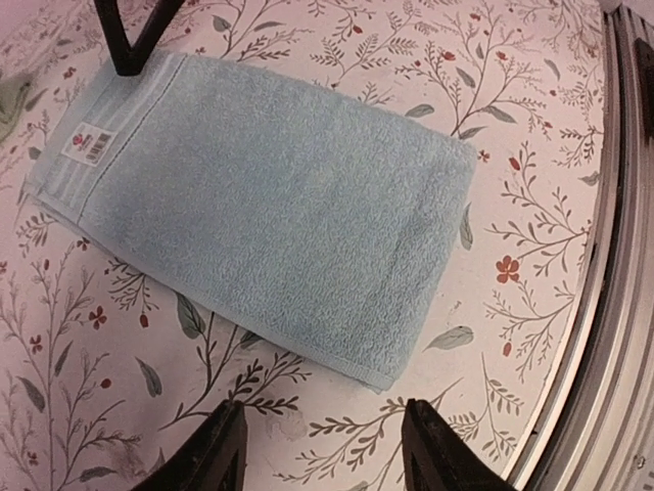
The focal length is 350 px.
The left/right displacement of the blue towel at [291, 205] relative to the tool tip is 0.8in to the left.
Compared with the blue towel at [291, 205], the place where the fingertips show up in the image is lower.
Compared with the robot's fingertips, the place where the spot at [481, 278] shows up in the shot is higher.
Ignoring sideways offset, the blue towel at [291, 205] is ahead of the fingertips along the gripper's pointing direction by 5.1in.
